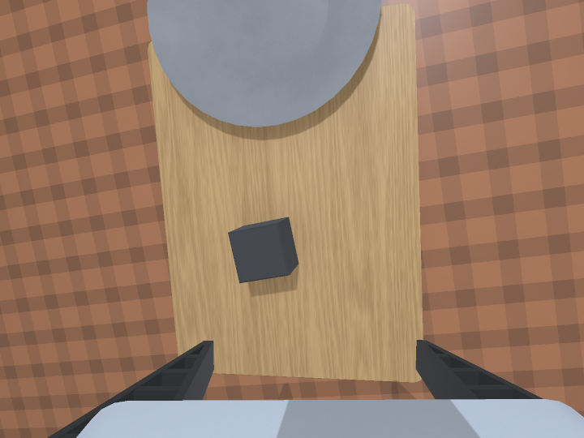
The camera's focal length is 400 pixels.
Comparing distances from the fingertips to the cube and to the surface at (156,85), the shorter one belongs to the cube.
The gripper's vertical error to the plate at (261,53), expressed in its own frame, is 6.4 in up.
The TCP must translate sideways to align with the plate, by 1.2 in left.
